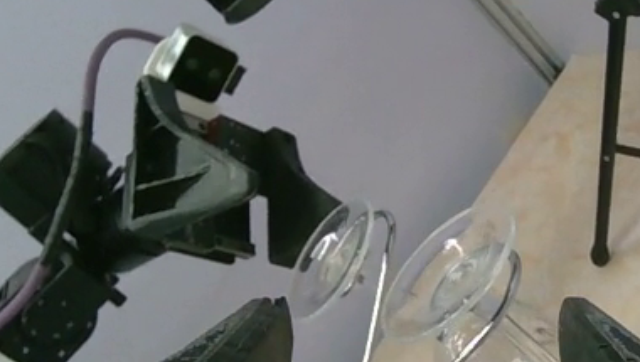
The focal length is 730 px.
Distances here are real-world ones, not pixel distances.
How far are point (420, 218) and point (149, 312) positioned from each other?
0.374m

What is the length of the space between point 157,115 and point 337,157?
0.532 meters

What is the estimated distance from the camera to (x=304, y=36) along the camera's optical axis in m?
0.933

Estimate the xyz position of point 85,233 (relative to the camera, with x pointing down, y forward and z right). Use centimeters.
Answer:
(3.5, 50.5, -15.0)

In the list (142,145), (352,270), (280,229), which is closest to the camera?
(352,270)

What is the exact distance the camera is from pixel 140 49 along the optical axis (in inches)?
34.09

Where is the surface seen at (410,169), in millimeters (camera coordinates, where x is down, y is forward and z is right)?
(-16, 1002, 127)

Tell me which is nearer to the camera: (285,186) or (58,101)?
(285,186)

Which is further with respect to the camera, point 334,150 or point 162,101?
point 334,150

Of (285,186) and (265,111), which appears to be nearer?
(285,186)

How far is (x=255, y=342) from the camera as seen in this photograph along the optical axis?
0.122 metres

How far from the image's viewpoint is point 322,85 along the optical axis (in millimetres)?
948

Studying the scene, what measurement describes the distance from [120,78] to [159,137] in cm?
44.3

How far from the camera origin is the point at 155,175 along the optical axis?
17.07 inches

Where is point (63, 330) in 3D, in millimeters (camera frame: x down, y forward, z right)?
(97, 497, -163)

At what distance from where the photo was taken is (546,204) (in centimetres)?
84.4

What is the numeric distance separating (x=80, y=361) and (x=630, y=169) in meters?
0.654

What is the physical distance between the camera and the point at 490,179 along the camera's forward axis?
97.7 cm

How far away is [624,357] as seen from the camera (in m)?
0.100

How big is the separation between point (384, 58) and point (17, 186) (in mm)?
583

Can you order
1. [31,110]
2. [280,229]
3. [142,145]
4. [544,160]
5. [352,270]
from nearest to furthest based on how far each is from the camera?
[352,270]
[142,145]
[280,229]
[31,110]
[544,160]

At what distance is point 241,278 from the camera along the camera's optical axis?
923mm

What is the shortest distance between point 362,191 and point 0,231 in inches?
16.57
